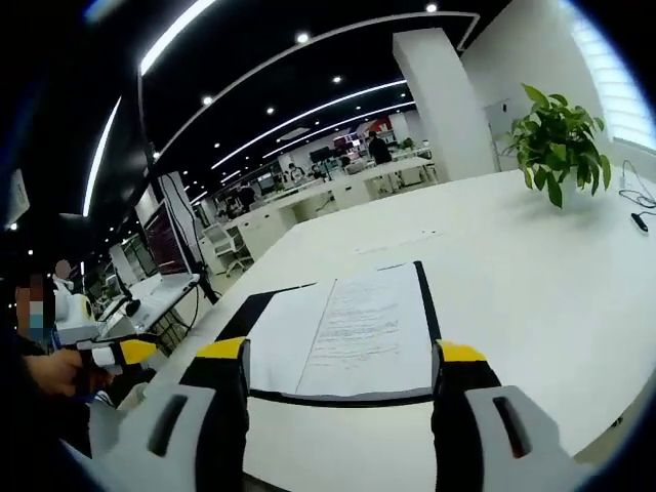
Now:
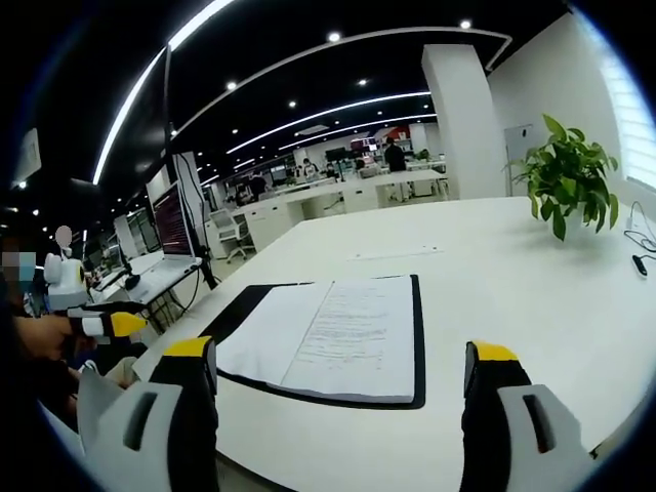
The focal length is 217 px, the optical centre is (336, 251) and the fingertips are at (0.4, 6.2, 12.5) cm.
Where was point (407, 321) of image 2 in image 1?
[418, 309]
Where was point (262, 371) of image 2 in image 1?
[275, 381]
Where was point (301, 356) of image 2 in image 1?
[314, 360]
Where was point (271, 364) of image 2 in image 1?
[283, 373]
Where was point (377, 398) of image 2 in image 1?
[396, 393]
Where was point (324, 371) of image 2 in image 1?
[340, 372]
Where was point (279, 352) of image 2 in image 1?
[290, 359]
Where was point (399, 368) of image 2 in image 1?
[417, 359]
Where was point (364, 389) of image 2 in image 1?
[383, 386]
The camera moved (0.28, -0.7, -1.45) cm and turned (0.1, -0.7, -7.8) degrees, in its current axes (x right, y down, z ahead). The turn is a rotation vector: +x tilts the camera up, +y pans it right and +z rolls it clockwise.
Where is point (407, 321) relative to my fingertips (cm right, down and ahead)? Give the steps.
In image 1: (418, 309)
Lens distortion: small
Corrected for the turn = (418, 309) rotated by (-0.1, 0.7, 7.8) degrees = (412, 320)
Shift in x = 412 − 407 = 5 px, too small to triangulate
Depth by eye ≈ 33.1 cm
Right of the camera ≈ 11.7 cm
Down from the camera ≈ 11.6 cm
Offset = (right, down, depth) − fingertips = (11.7, 11.6, 33.1) − (0.4, 6.2, 12.5) = (11.3, 5.4, 20.6) cm
Would closing now pinch that exact spot? no
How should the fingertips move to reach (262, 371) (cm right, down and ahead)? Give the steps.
In image 1: (275, 381)
Lens distortion: too large to triangulate
Depth by eye ≈ 29.5 cm
Right of the camera ≈ -11.9 cm
Down from the camera ≈ 19.3 cm
Offset = (right, down, depth) − fingertips = (-11.9, 19.3, 29.5) − (0.4, 6.2, 12.5) = (-12.3, 13.1, 17.0) cm
Would closing now pinch that exact spot? no
